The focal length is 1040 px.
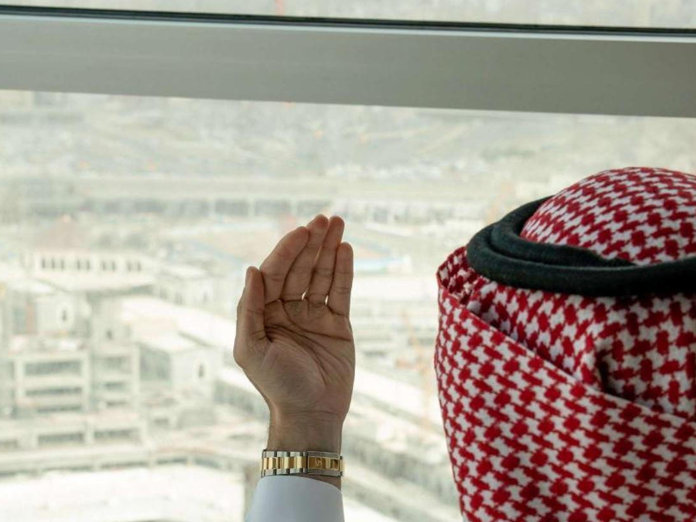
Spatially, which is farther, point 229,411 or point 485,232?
point 229,411

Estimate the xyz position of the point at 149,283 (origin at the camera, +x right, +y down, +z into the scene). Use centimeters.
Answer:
(-24, 3, 128)

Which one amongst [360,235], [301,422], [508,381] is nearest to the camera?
[508,381]

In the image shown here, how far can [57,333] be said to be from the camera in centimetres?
131

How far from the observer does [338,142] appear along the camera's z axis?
121cm

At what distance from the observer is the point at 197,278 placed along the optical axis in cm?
127

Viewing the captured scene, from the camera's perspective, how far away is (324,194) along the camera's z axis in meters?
1.23

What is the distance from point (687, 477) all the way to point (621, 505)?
4cm

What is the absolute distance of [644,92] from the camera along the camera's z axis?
1.06 m

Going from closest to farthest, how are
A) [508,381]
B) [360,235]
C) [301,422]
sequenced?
[508,381] < [301,422] < [360,235]

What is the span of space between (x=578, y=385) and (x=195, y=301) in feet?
2.43

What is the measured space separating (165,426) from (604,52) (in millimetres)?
686

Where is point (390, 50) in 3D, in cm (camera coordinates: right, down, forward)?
(5, -22, 109)

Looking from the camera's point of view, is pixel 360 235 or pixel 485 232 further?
pixel 360 235

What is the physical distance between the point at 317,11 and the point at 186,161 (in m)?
0.23

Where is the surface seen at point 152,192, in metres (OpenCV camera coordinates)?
(-0.23, -0.08, 1.25)

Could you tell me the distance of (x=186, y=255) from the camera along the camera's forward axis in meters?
1.27

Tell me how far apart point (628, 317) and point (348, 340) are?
1.72 feet

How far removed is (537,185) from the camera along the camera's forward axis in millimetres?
1181

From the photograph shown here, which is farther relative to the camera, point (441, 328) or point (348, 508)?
point (348, 508)

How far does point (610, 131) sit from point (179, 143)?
1.61ft

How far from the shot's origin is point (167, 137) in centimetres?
123

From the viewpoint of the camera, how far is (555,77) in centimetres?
107
